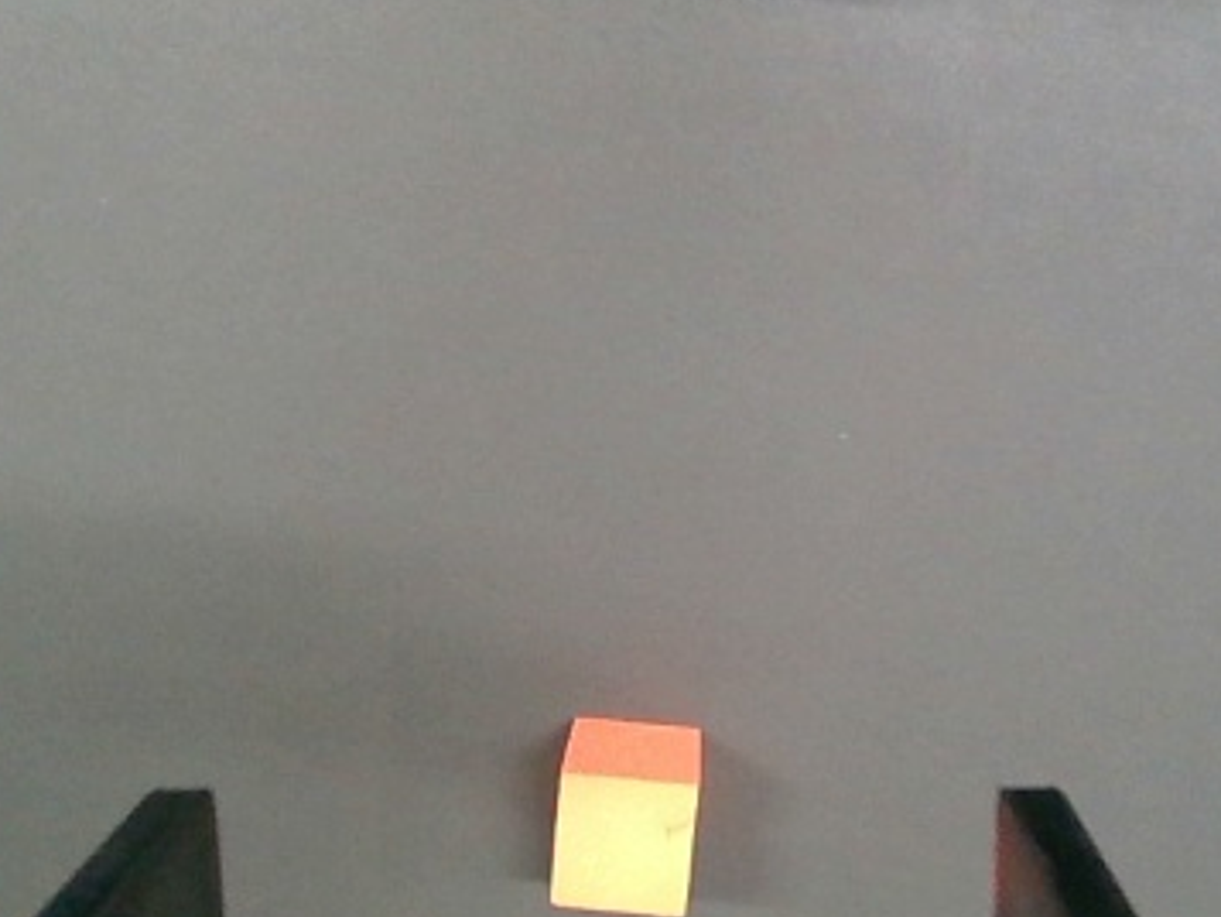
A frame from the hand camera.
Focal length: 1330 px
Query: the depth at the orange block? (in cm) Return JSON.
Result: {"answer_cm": 57.8}
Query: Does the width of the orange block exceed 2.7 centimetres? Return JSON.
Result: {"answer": true}
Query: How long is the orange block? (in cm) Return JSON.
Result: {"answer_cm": 8.4}
